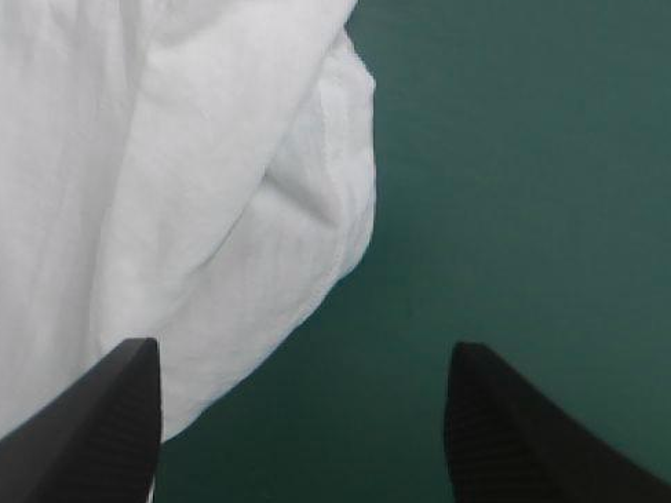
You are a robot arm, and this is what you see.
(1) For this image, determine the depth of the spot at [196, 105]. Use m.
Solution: I'd say 0.196 meters.
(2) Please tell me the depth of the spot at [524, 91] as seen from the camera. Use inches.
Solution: About 8.7 inches from the camera.
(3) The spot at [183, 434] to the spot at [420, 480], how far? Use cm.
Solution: Straight line: 8.0 centimeters.
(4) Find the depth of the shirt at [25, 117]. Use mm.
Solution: Roughly 205 millimeters from the viewpoint.
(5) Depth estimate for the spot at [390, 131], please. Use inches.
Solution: Roughly 8.6 inches.
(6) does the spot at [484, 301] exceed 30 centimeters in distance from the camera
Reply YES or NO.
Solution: NO.
